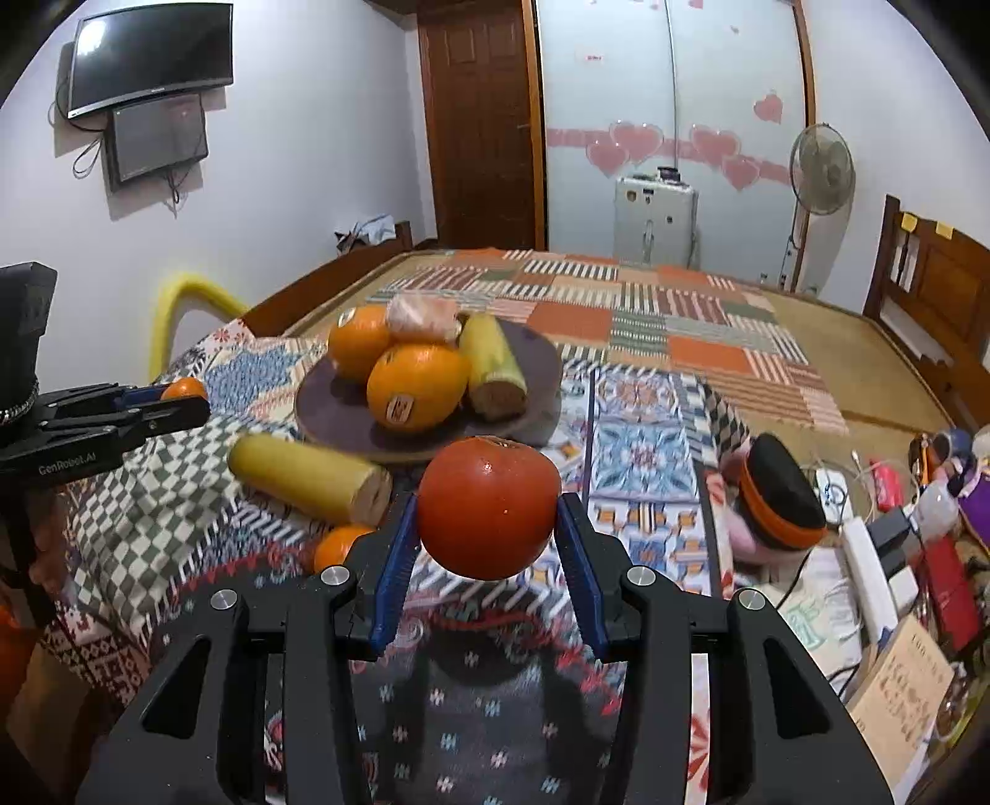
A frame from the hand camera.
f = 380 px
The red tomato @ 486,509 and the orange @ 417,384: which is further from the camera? the orange
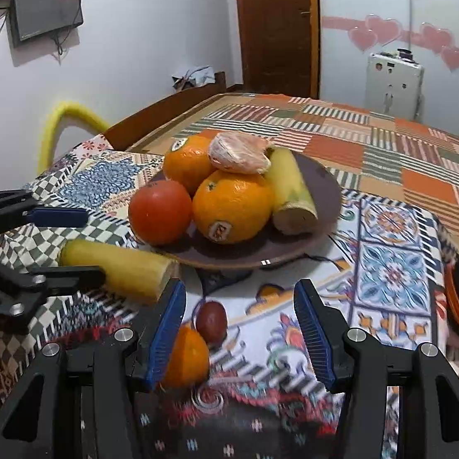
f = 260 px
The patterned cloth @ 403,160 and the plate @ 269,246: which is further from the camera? the patterned cloth
